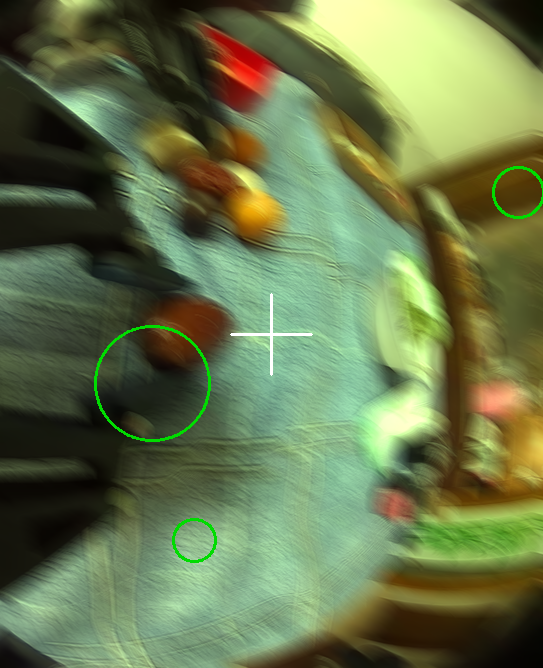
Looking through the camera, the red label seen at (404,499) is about 209 millimetres away.
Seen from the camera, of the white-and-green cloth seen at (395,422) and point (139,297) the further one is the white-and-green cloth seen at (395,422).
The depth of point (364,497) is 209 millimetres.
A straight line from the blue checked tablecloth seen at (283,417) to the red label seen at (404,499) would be 223 millimetres long.
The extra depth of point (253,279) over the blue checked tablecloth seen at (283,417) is 30 millimetres.
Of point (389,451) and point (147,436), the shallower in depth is point (147,436).
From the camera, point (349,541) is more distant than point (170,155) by 49 millimetres.
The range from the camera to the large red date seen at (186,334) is 104 millimetres.
